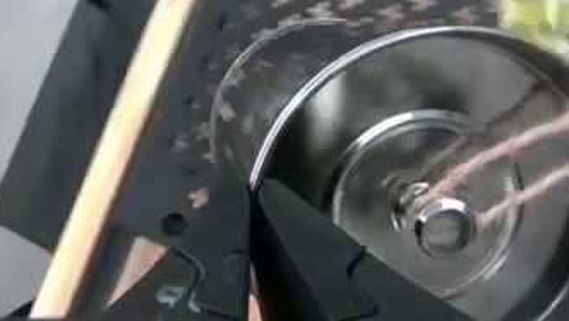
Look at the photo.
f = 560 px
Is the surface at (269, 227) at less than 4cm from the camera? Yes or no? no
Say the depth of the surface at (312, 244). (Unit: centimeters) 8.0
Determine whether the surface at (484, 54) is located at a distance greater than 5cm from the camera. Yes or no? yes
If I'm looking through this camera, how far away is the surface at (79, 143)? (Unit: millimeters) 669
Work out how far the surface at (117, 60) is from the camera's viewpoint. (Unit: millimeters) 661
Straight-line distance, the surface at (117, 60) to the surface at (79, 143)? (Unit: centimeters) 11.4
